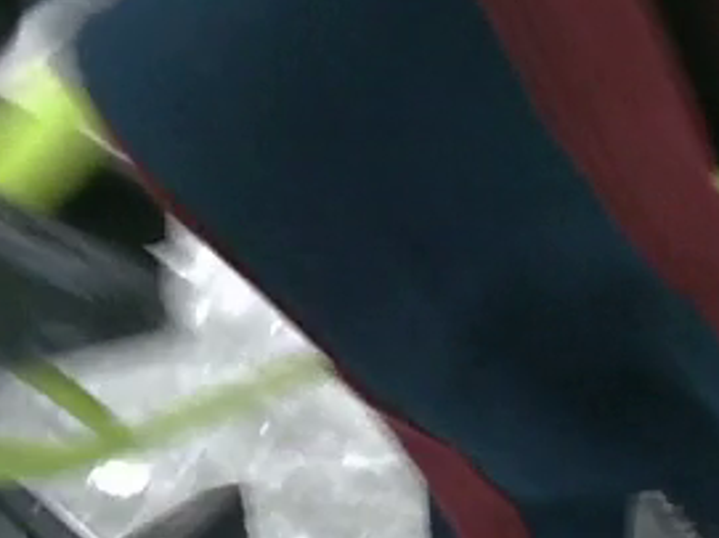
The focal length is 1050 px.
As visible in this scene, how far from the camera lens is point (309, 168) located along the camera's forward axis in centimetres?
13.4

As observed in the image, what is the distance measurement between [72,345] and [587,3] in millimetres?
84

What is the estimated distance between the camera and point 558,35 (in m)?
0.123

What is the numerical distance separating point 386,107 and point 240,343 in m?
0.341

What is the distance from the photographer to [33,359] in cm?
15.1

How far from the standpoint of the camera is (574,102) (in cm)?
12.9

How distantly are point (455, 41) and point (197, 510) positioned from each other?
0.215ft

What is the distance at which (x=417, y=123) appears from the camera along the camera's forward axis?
132mm

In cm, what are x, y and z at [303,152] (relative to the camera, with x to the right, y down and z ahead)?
(-0.7, -1.4, 13.2)

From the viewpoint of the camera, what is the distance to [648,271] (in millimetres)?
149

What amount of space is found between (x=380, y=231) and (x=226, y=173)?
2.3 cm

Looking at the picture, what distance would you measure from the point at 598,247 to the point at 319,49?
0.163ft

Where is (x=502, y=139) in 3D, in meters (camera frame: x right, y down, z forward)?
(0.018, -0.016, 0.134)

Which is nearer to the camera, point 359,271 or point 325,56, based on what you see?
point 325,56

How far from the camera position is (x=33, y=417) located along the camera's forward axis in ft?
1.545

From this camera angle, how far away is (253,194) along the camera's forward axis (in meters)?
0.135

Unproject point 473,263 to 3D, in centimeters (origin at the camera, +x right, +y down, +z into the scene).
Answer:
(1.7, -0.1, 15.0)

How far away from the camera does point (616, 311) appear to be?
6.25 inches
